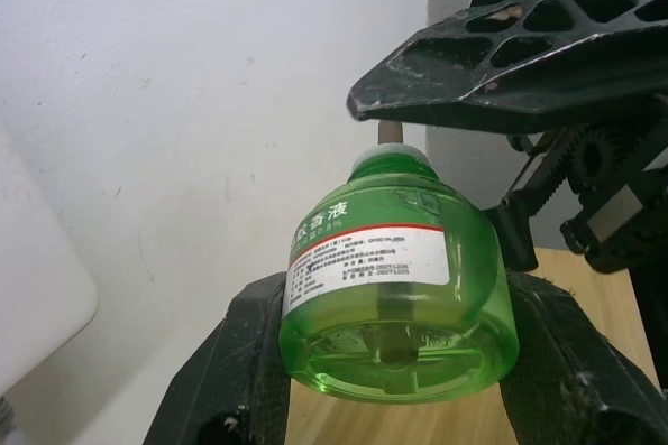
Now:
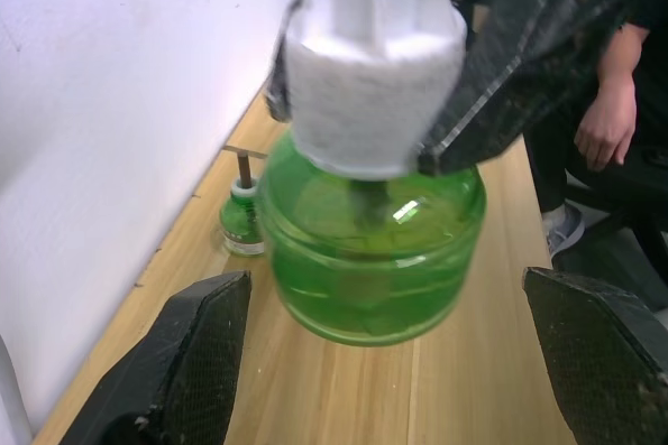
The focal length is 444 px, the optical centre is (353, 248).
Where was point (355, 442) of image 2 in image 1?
out of view
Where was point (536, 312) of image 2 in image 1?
on the gripper
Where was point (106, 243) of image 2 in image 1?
hidden
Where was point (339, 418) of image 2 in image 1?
out of view
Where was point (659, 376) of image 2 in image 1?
on the gripper
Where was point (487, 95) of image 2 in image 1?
moved
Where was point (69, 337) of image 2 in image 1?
out of view
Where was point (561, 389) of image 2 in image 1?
on the gripper
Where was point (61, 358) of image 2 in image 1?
out of view
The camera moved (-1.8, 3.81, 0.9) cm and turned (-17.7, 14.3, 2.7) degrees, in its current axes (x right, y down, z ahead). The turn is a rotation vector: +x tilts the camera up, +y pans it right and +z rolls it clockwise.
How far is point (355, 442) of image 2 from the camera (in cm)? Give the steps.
In image 1: out of view, so can't triangulate
Depth by eye ≈ 24.3 cm
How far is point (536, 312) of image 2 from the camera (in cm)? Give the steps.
In image 1: it moves with the camera, so can't triangulate
Depth by eye ≈ 9.9 cm
